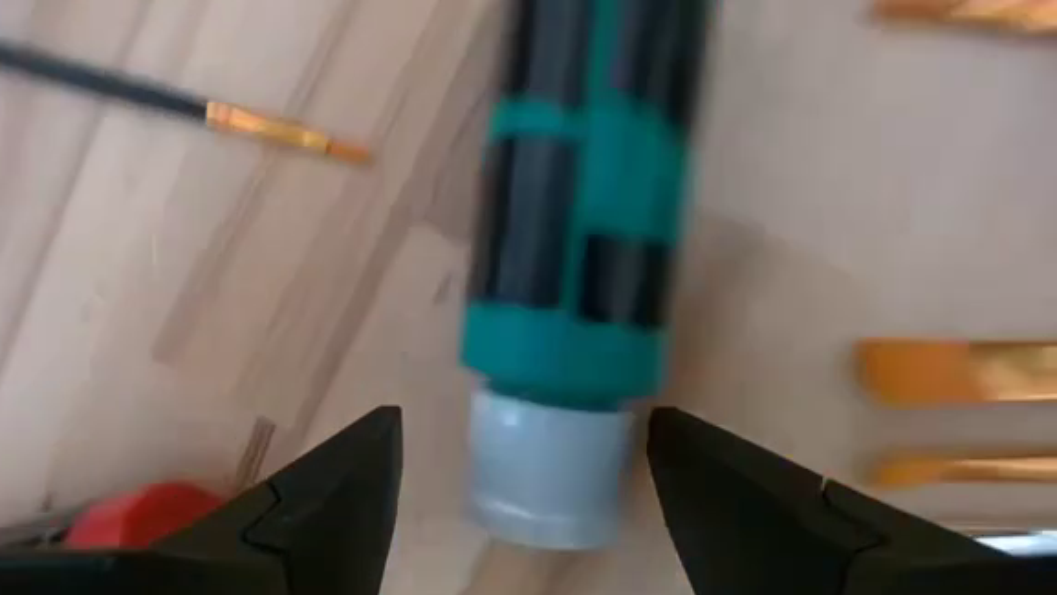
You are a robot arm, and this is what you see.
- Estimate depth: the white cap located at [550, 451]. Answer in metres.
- 0.093m.
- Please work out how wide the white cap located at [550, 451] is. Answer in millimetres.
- 25mm.
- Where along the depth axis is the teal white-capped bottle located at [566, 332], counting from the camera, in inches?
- 3.5in.
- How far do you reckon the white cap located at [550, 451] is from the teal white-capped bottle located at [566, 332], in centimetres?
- 1.9cm.
